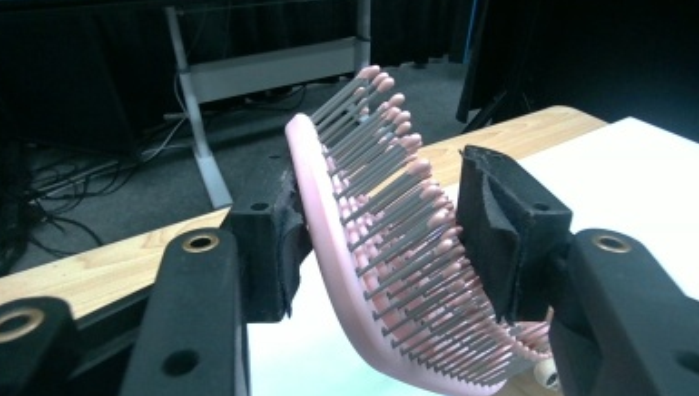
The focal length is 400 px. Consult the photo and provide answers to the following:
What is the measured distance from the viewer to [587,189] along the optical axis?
1.284ft

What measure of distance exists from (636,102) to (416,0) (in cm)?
142.7

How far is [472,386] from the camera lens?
4.37 inches

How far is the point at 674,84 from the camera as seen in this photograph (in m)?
0.932

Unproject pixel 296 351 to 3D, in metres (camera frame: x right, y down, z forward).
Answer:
(-0.034, 0.098, 0.254)

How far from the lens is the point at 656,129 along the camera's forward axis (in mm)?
488

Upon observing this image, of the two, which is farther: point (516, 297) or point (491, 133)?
point (491, 133)

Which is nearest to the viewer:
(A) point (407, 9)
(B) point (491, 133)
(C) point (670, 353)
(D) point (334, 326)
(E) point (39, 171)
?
(C) point (670, 353)

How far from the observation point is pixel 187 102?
4.830 ft

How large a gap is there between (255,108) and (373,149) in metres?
2.080

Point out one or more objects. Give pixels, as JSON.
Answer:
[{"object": "hairbrush", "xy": [373, 249]}]

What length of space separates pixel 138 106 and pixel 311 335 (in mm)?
1666

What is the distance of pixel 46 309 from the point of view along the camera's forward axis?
0.060 meters

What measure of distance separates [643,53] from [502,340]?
3.993 ft

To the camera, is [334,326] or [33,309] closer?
[33,309]

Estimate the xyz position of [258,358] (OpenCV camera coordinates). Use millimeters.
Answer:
(-57, 101, 249)

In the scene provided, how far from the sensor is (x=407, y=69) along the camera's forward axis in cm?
241.1

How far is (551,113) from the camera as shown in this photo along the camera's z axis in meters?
0.571
